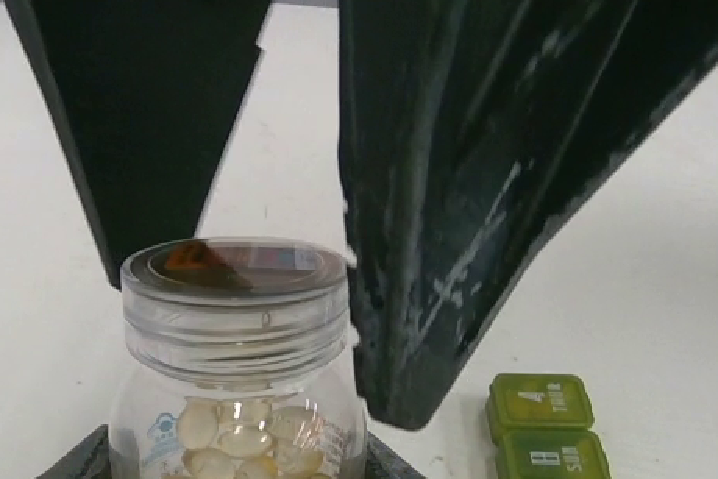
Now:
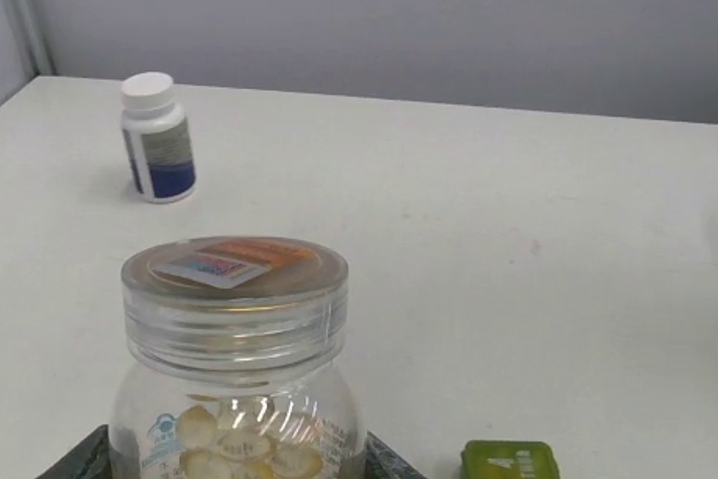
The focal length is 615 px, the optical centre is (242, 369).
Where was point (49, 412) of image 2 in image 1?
[54, 347]
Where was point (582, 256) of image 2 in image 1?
[612, 183]
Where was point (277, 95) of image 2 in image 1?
[284, 11]
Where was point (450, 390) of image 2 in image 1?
hidden
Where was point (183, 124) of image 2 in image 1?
hidden
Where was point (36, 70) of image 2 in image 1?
out of view
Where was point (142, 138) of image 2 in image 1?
hidden
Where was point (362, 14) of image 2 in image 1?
out of view
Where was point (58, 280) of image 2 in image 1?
[57, 209]
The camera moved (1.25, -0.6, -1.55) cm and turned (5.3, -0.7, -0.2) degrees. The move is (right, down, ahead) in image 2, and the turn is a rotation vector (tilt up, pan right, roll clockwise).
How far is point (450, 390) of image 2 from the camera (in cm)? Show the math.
In image 1: hidden, so can't triangulate
Depth ≈ 34.5 cm
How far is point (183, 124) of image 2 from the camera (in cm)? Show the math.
In image 1: hidden, so can't triangulate
Depth ≈ 45.8 cm
